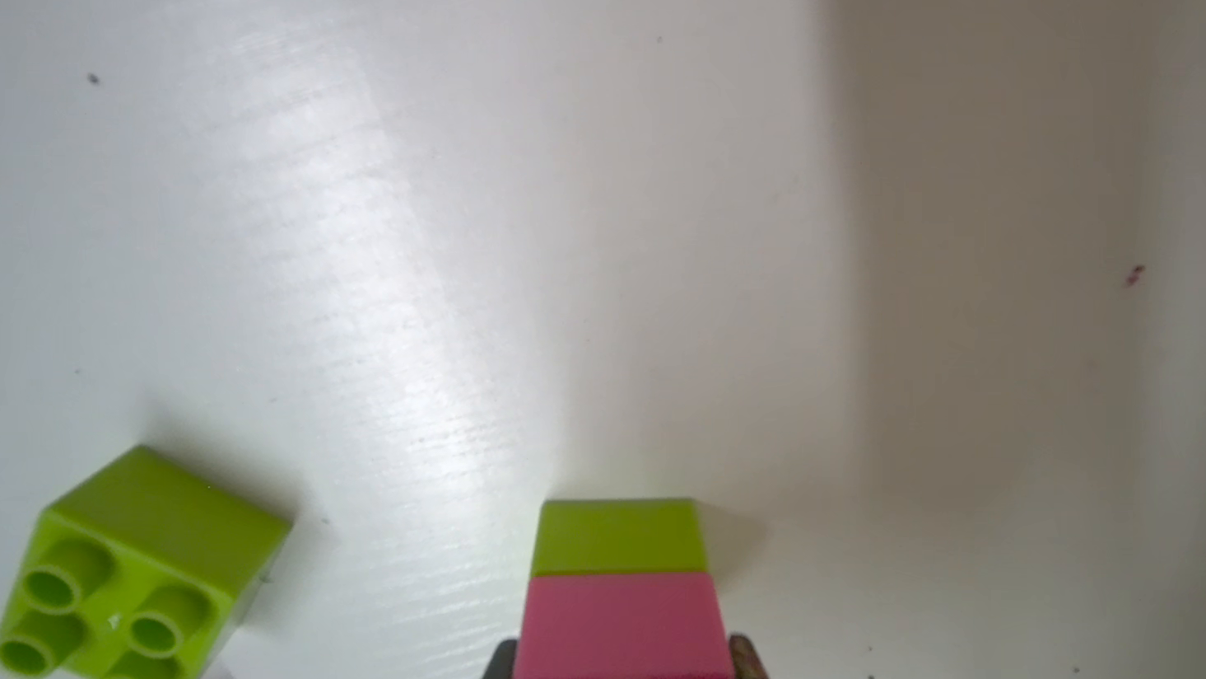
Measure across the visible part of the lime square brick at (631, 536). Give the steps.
True size ≈ 3.1 cm
Opposite edges: (536, 539), (702, 534)
Apparent size = √((702 - 536)² + (539 - 534)²) = 166 px
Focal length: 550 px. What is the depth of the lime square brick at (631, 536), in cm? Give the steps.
Distance from the camera = focal length × true size / apparent size = 550 × 3.1 / 166 = 10.3 cm
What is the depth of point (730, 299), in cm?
10.2
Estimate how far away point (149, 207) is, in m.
0.090
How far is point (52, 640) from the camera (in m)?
0.098
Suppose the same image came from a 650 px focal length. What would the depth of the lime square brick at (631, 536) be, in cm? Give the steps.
Distance from the camera = focal length × true size / apparent size = 650 × 3.1 / 166 = 12.1 cm
